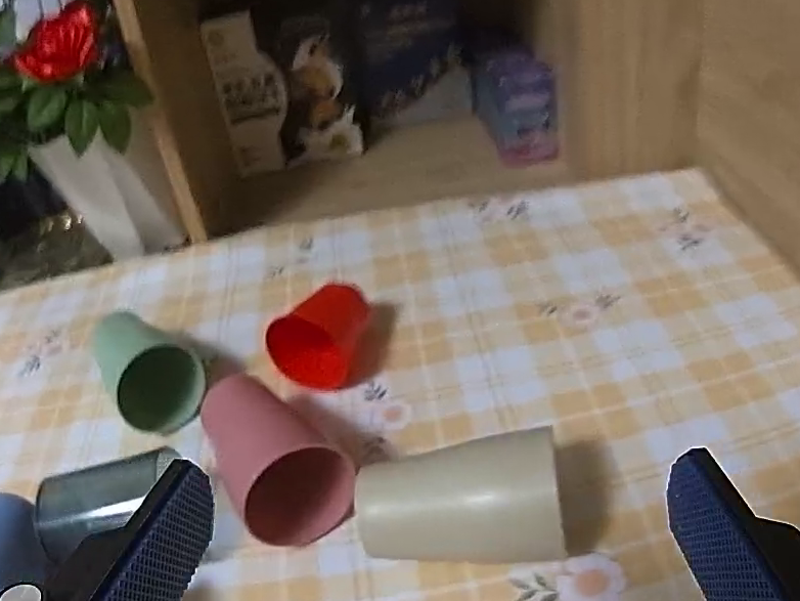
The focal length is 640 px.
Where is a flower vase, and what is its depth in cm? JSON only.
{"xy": [118, 192], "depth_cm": 60.0}
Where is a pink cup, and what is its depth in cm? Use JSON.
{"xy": [289, 479], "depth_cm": 37.4}
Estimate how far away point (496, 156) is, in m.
0.774
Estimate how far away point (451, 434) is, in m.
0.407
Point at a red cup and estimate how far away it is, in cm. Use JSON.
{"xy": [322, 317], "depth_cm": 42.6}
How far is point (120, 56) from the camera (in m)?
0.508
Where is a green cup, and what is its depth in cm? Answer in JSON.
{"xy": [151, 373], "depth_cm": 45.6}
